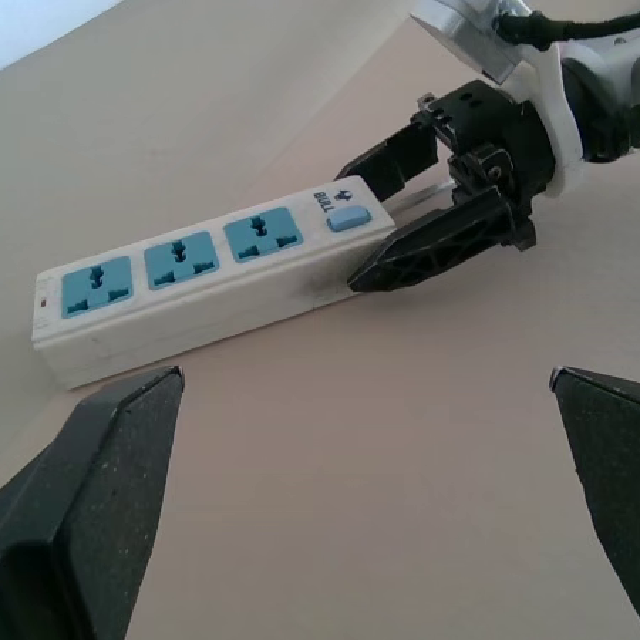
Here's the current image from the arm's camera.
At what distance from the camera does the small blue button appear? Close to 0.270m.
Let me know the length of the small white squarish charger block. Around 0.173m, longest side.
